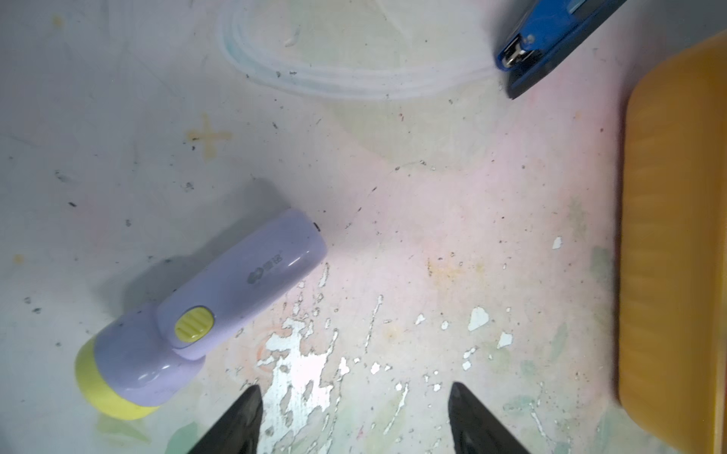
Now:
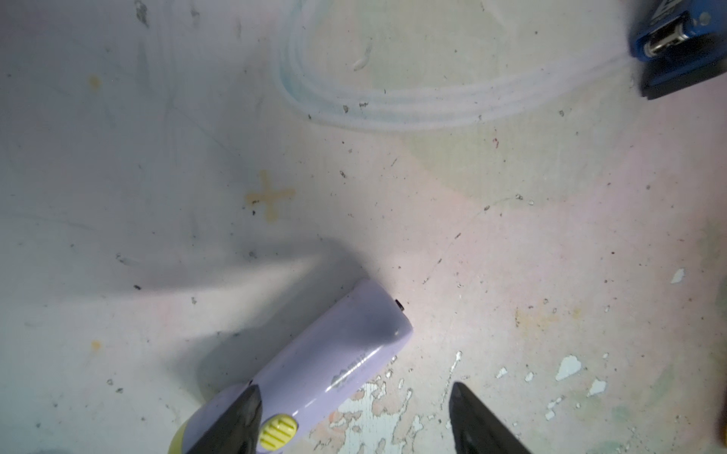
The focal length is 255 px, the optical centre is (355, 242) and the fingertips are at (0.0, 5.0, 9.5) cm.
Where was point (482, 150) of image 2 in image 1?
[391, 121]
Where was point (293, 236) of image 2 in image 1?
[228, 173]
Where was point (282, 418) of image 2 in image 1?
[200, 310]
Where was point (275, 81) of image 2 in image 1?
[219, 45]
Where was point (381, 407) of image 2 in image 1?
[309, 347]
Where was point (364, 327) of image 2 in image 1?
[283, 238]
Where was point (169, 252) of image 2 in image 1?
[109, 175]
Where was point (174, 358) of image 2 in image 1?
[101, 279]
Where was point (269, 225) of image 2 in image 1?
[206, 161]
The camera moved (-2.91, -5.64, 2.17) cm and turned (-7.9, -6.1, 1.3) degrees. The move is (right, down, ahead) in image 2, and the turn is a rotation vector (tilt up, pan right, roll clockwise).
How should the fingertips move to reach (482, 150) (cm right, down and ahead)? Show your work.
Match in image 1: (391, 121)
Lens distortion: small
Corrected for the turn = (391, 121) rotated by (7.9, 6.1, -1.3) degrees = (420, 70)
Shift in y = 70 - 150 = -80 px
Pixels from centre = 70 - 242 = -172 px
Depth = (focal length · move down - pixels from centre · move ahead) / shift = (255 · (-5.64) - (-172) · 2.17) / (-80) = (-1438.2 - (-373.24)) / (-80) = -1064.96 / (-80) = 13.3 cm
Right of the camera ≈ 6.7 cm
Down from the camera ≈ -4.6 cm
From the fingertips = (right, down, depth) - fingertips = (6.7, -4.6, 13.3) - (0.0, 5.0, 9.5) = (6.7, -9.6, 3.8) cm
Between the fingers? no
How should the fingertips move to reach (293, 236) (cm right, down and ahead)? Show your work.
Match in image 1: (228, 173)
Lens distortion: small
Corrected for the turn = (228, 173) rotated by (7.9, 6.1, -1.3) degrees = (253, 140)
Shift in y = 140 - 236 = -96 px
Pixels from centre = 140 - 242 = -102 px
Depth = (focal length · move down - pixels from centre · move ahead) / shift = (255 · (-5.64) - (-102) · 2.17) / (-96) = (-1438.2 - (-221.34)) / (-96) = -1216.86 / (-96) = 12.7 cm
Right of the camera = (x - centre x) · depth / focal length = (293 - 355) · 12.7 / 255 = -3.1 cm
Down from the camera = (y - centre y) · depth / focal length = (236 - 242) · 12.7 / 255 = -0.3 cm
From the fingertips = (right, down, depth) - fingertips = (-3.1, -0.3, 12.7) - (0.0, 5.0, 9.5) = (-3.1, -5.3, 3.2) cm
Between the fingers? no
